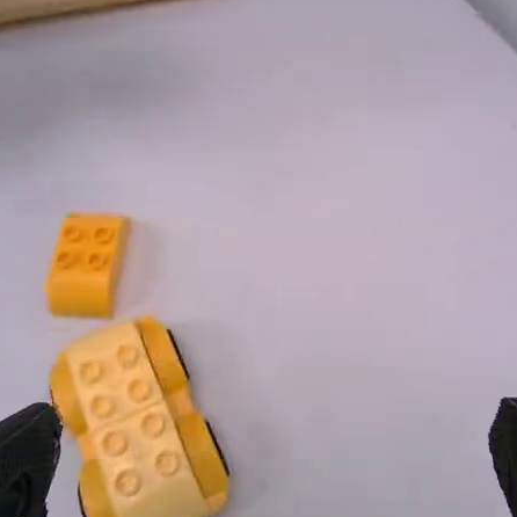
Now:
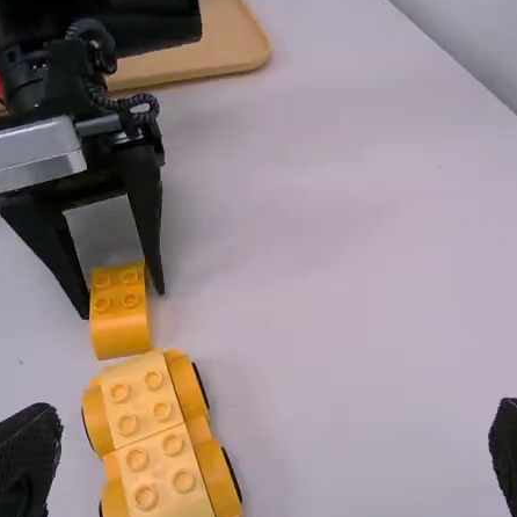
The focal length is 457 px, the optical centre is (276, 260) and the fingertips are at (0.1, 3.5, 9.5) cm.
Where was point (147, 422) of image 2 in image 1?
[123, 403]
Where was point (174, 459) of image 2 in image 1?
[155, 440]
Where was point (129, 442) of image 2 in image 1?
[104, 424]
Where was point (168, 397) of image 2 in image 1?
[144, 374]
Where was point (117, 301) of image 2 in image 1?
[82, 259]
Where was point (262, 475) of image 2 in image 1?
[248, 443]
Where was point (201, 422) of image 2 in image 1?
[181, 396]
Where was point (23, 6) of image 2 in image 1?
out of view
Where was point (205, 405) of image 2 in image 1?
[185, 375]
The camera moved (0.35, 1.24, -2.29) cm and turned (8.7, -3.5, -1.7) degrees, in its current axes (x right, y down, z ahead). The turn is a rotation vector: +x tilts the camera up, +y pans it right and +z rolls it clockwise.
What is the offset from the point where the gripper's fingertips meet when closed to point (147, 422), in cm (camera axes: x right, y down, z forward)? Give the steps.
Same point in image 1: (123, 403)
Lens distortion: small
With the camera's turn undone = (123, 403) rotated by (-8.7, 3.5, 1.7) degrees = (140, 475)
Parallax in y = 475 - 422 = 53 px
Pixels from centre = 475 - 260 = 215 px
Depth = (focal length × move down - pixels from centre × move ahead) / parallax = (457 × 1.24 - 215 × (-2.29)) / 53 = (566.68 - (-492.35)) / 53 = 1059.03 / 53 = 20.0 cm
Right of the camera = (x - centre x) × depth / focal length = (147 - 276) × 20.0 / 457 = -5.6 cm
Down from the camera = (y - centre y) × depth / focal length = (422 - 260) × 20.0 / 457 = 7.1 cm
Offset = (right, down, depth) - fingertips = (-5.6, 7.1, 20.0) - (0.1, 3.5, 9.5) = (-5.7, 3.6, 10.5) cm
Is that point where the fingertips would close? no
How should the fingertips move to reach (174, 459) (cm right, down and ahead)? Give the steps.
Same point in image 1: (155, 440)
Lens distortion: small
With the camera's turn undone = (155, 440) rotated by (-8.7, 3.5, 1.7) degrees = (170, 519)
Parallax in y = 519 - 459 = 60 px
Pixels from centre = 519 - 260 = 259 px
Depth = (focal length × move down - pixels from centre × move ahead) / parallax = (457 × 1.24 - 259 × (-2.29)) / 60 = (566.68 - (-593.11)) / 60 = 1159.79 / 60 = 19.3 cm
Right of the camera = (x - centre x) × depth / focal length = (174 - 276) × 19.3 / 457 = -4.3 cm
Down from the camera = (y - centre y) × depth / focal length = (459 - 260) × 19.3 / 457 = 8.4 cm
Offset = (right, down, depth) - fingertips = (-4.3, 8.4, 19.3) - (0.1, 3.5, 9.5) = (-4.4, 4.9, 9.8) cm
Is that point where the fingertips would close? no
